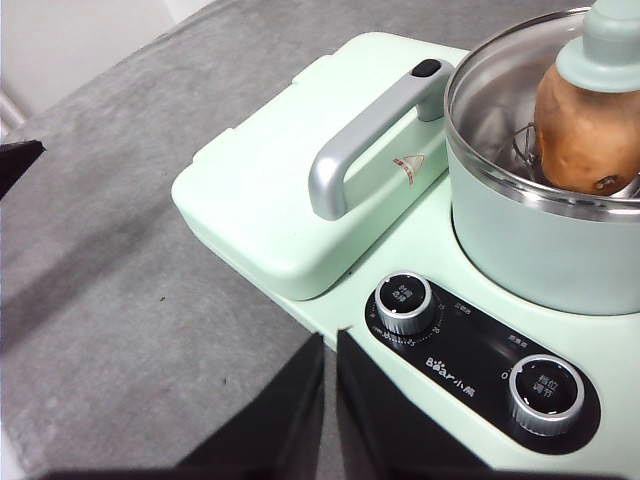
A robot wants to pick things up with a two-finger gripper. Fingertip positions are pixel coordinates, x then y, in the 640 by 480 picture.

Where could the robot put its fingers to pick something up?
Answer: [[486, 375], [603, 423]]

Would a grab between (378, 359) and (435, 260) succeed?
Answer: No

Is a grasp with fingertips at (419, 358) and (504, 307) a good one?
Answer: No

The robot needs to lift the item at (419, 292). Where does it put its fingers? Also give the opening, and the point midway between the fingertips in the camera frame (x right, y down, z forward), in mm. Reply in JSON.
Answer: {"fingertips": [[367, 326], [443, 289]], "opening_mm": 51, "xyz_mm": [47, 42, 272]}

